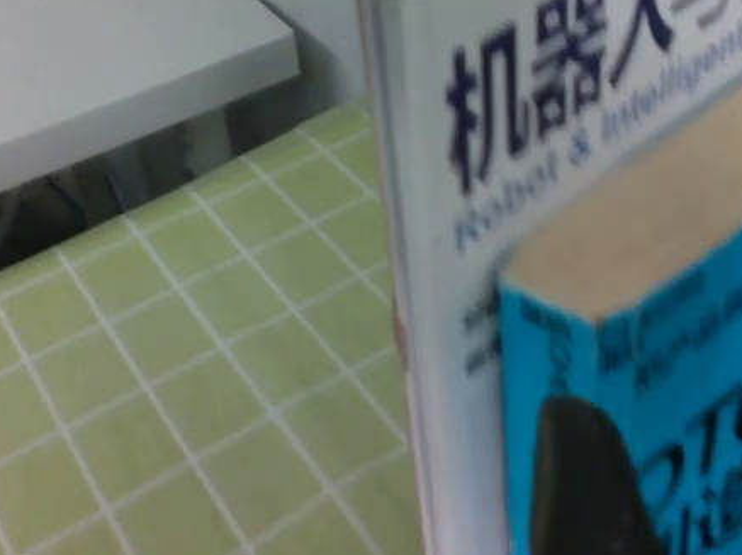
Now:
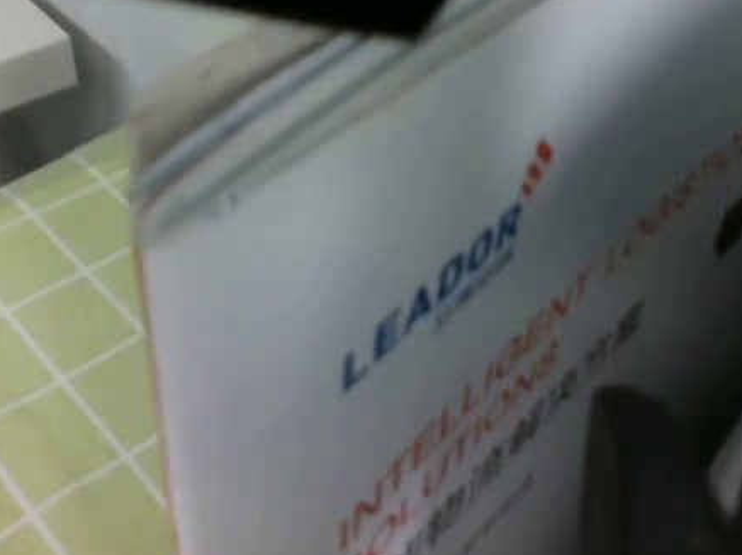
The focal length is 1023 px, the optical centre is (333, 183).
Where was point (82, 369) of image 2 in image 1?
[309, 301]
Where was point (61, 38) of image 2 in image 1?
[288, 33]
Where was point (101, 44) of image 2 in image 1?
[318, 40]
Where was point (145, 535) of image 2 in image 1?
[364, 432]
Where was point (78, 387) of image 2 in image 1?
[307, 315]
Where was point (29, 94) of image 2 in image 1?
[260, 83]
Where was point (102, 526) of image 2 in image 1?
[329, 423]
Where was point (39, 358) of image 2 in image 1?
[275, 292]
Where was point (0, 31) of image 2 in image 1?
[237, 29]
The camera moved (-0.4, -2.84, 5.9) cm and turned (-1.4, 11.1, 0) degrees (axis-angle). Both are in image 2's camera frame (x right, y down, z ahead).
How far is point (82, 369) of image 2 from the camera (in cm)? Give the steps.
Match in image 1: (309, 301)
Lens distortion: small
Corrected for the turn = (309, 301) rotated by (1.4, -11.1, 0) degrees = (108, 278)
Disparity in y = 278 - 369 = -91 px
Pixels from centre = 278 - 183 = 95 px
Depth = (focal length * move down - pixels from centre * move ahead) / disparity = (1023 * (-2.84) - 95 * 5.9) / (-91) = (-2905.32 - 560.5) / (-91) = -3465.82 / (-91) = 38.1 cm
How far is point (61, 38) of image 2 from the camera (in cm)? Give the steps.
Match in image 1: (288, 33)
Lens distortion: small
Corrected for the turn = (288, 33) rotated by (1.4, -11.1, 0) degrees = (85, 3)
Disparity in y = 3 - 38 = -35 px
Pixels from centre = 3 - 183 = -180 px
Depth = (focal length * move down - pixels from centre * move ahead) / disparity = (1023 * (-2.84) - (-180) * 5.9) / (-35) = (-2905.32 - (-1062)) / (-35) = -1843.32 / (-35) = 52.7 cm
